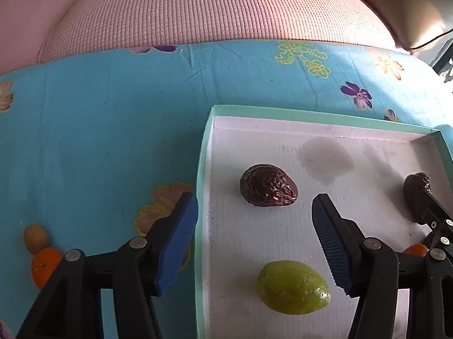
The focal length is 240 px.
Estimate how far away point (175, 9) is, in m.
0.318
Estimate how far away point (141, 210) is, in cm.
16.6
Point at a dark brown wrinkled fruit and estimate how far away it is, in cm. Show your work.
Pixel: (266, 185)
Edges: (239, 185), (296, 185)
Span in pixels = 296 - 239 = 57 px
Real span ≈ 4.2 cm
Depth = focal length × real span / span in pixels = 240 × 4.2 / 57 = 17.7 cm
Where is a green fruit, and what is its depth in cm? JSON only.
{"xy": [290, 287], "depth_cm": 12.1}
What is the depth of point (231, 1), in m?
0.349
